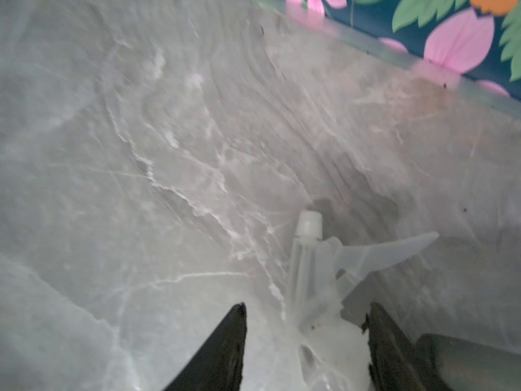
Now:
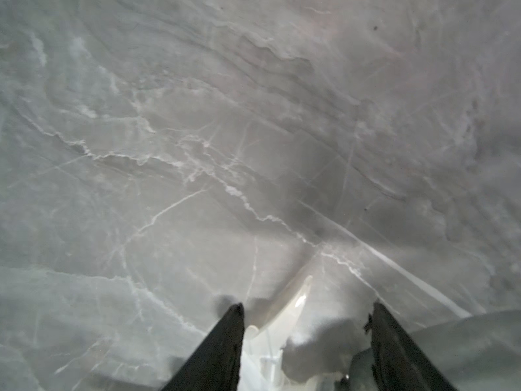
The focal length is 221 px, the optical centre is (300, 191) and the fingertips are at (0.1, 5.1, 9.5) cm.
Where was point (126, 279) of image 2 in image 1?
[113, 330]
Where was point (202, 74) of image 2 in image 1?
[296, 165]
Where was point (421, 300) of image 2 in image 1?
out of view
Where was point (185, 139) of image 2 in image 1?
[252, 214]
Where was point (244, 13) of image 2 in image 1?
[354, 136]
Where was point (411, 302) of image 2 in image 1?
out of view
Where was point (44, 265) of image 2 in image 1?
[32, 265]
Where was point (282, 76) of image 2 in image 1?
[368, 206]
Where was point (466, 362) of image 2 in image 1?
out of view
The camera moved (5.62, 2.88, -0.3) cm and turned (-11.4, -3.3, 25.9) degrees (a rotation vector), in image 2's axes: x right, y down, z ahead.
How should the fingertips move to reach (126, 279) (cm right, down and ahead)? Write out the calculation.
Match in image 1: (113, 330)
Lens distortion: small
Corrected for the turn = (113, 330) rotated by (11.4, 3.3, -25.9) degrees = (211, 325)
Disparity in x = 211 - 126 = 85 px
Pixels from centre = 211 - 300 = -89 px
Depth = (focal length * move right - pixels from centre * move ahead) / disparity = (221 * 5.62 - (-89) * (-0.3)) / 85 = (1242.02 - 26.7) / 85 = 1215.32 / 85 = 14.3 cm
Right of the camera ~ -11.3 cm
Down from the camera ~ 5.3 cm
Offset = (right, down, depth) - fingertips = (-11.3, 5.3, 14.3) - (0.1, 5.1, 9.5) = (-11.4, 0.2, 4.8) cm
Would closing now pinch that exact spot? no
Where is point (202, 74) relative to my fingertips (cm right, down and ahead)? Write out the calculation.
Match in image 1: (296, 165)
Lens distortion: small
Corrected for the turn = (296, 165) rotated by (11.4, 3.3, -25.9) degrees = (287, 122)
Disparity in x = 287 - 202 = 85 px
Pixels from centre = 287 - 300 = -13 px
Depth = (focal length * move right - pixels from centre * move ahead) / disparity = (221 * 5.62 - (-13) * (-0.3)) / 85 = (1242.02 - 3.9) / 85 = 1238.12 / 85 = 14.6 cm
Right of the camera ~ -6.5 cm
Down from the camera ~ -7.2 cm
Offset = (right, down, depth) - fingertips = (-6.5, -7.2, 14.6) - (0.1, 5.1, 9.5) = (-6.6, -12.3, 5.1) cm
Would closing now pinch that exact spot? no
